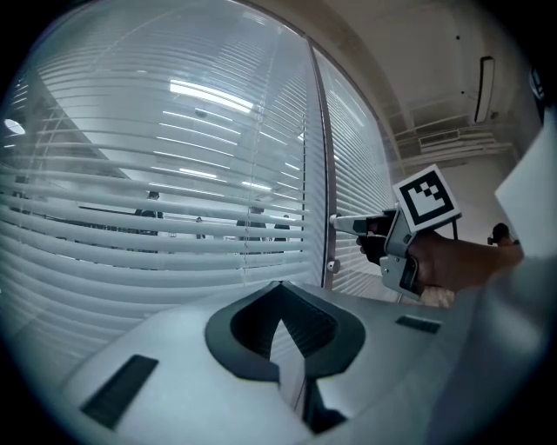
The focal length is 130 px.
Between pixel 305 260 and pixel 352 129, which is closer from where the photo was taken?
pixel 305 260

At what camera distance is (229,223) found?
17.1 centimetres

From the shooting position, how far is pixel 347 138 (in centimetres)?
38.1

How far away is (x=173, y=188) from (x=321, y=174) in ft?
0.88

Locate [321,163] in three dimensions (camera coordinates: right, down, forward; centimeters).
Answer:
(9.5, -12.8, 27.1)

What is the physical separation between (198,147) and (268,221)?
0.485 ft

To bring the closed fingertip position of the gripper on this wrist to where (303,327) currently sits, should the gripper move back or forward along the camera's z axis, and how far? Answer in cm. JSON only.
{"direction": "back", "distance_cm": 3.3}

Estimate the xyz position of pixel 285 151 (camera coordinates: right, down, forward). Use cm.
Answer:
(1.2, -13.0, 22.9)

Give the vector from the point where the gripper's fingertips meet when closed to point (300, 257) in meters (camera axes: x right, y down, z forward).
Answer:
(0.033, 0.016, 0.130)

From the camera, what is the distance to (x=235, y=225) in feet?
0.58

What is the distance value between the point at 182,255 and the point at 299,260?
189 mm

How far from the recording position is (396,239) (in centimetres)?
12.5

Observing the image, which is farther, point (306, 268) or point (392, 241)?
point (306, 268)

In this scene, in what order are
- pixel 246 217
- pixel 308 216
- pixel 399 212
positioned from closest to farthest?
pixel 399 212 < pixel 246 217 < pixel 308 216

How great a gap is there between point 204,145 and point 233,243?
0.14 metres

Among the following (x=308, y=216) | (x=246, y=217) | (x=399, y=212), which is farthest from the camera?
(x=308, y=216)

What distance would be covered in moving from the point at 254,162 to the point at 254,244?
12.8 centimetres

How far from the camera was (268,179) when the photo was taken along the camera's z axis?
20.9 cm

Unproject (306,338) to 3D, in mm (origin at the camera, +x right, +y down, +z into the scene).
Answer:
(20, 83, 73)

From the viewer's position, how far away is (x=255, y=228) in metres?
0.19

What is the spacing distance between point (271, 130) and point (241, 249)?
0.21 m

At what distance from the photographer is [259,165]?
199mm

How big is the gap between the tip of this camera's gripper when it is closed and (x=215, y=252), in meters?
0.10

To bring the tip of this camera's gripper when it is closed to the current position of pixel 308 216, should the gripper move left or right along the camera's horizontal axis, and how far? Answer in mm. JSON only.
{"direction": "right", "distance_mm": 51}

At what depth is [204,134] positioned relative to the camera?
0.15 meters

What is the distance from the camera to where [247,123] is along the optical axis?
185 millimetres

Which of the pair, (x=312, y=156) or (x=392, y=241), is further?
(x=312, y=156)
